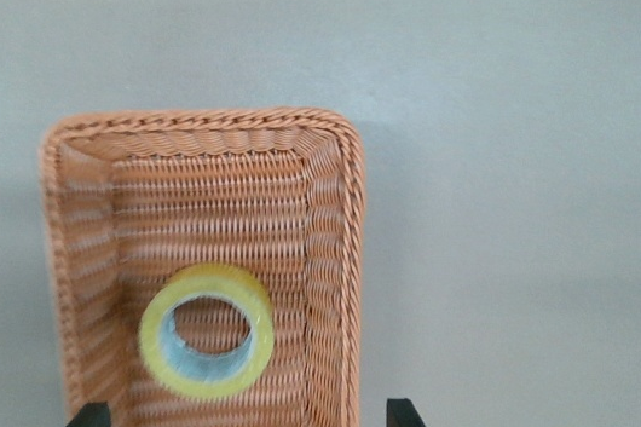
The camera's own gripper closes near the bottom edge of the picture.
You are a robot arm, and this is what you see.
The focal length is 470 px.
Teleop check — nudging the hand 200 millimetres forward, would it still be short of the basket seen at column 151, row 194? yes
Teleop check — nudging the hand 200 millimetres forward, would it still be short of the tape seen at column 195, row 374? yes
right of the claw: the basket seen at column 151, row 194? no
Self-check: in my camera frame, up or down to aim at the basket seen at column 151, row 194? up
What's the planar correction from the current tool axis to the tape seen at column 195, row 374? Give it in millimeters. left: 61 millimetres; down: 87 millimetres
